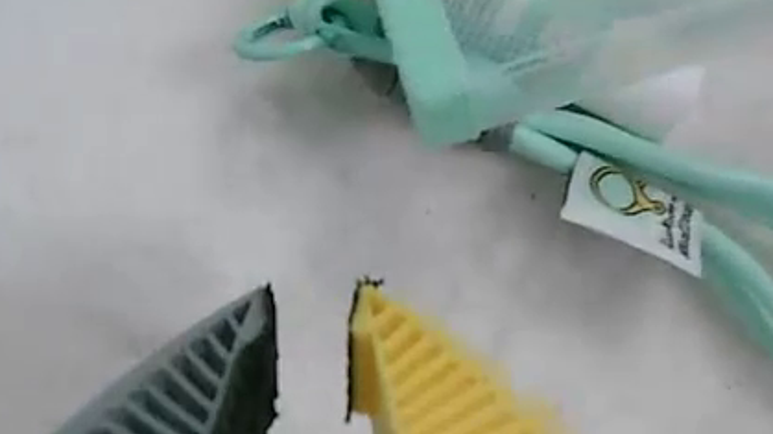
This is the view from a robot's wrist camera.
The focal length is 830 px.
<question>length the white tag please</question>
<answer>3.1 cm</answer>
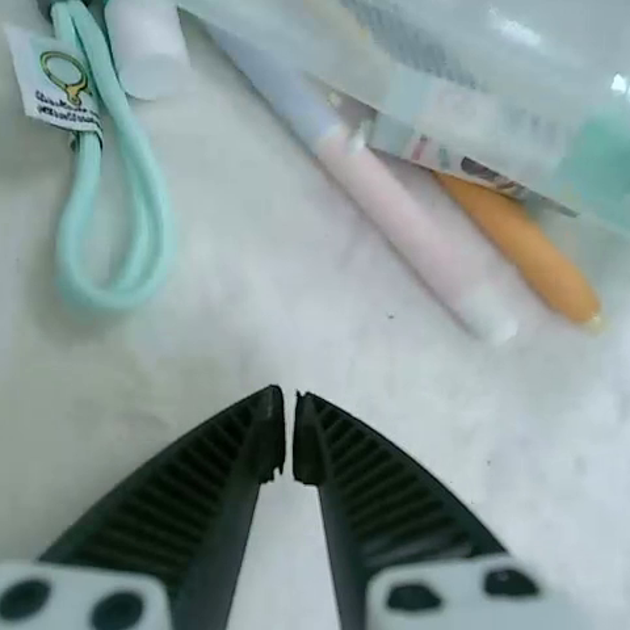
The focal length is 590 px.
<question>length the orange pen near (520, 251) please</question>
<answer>5.3 cm</answer>
